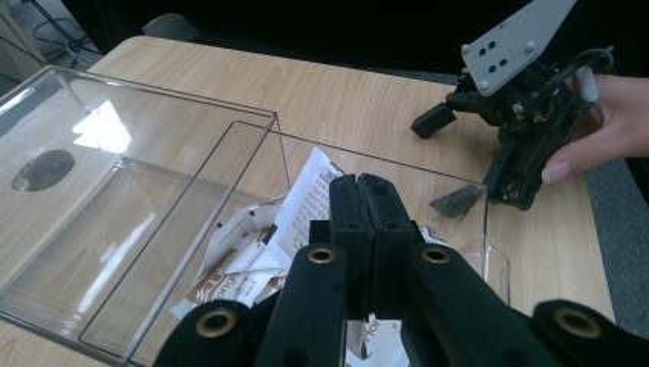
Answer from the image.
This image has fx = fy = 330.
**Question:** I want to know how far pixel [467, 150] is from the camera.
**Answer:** 338 millimeters.

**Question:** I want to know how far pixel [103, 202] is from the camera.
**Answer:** 306 millimeters.

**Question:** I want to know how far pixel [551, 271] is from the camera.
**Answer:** 263 millimeters.

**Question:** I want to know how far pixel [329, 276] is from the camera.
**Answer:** 66 millimeters.

